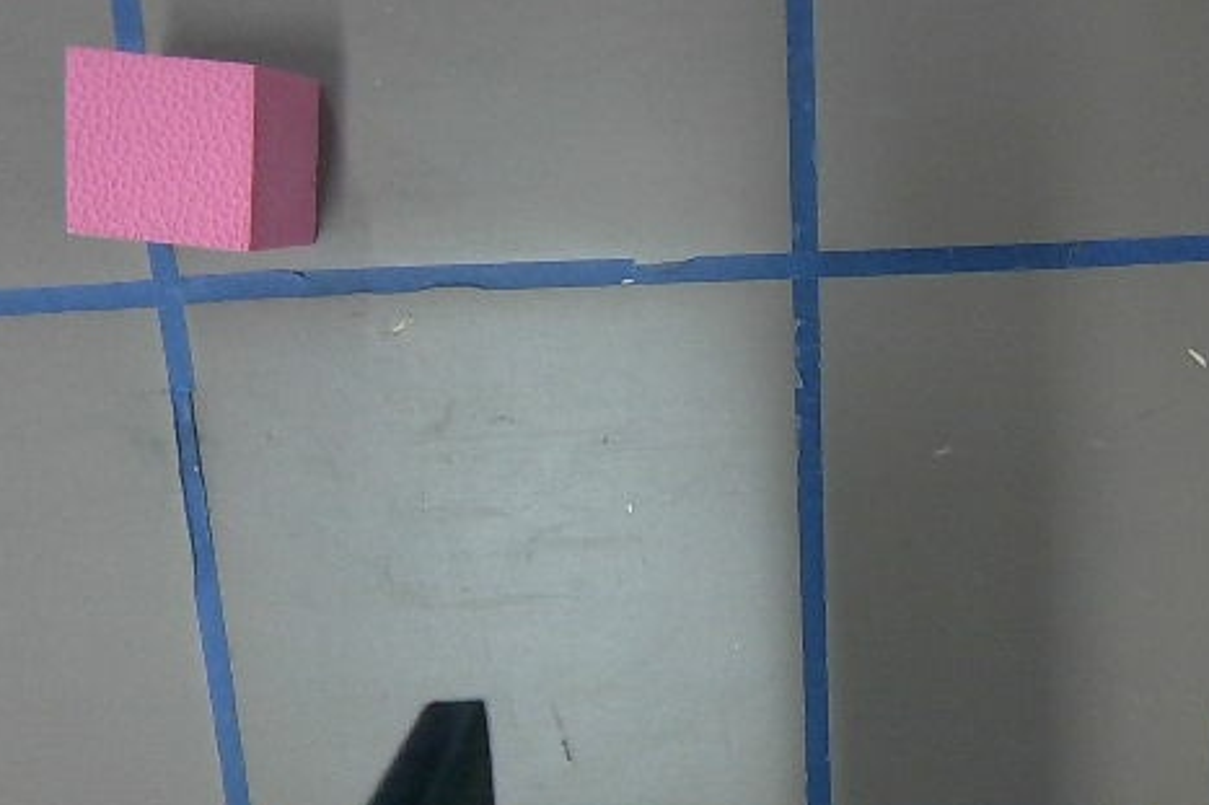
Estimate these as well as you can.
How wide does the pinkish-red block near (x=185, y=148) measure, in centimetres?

8.2 centimetres

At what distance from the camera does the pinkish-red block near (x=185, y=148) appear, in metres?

0.384 metres

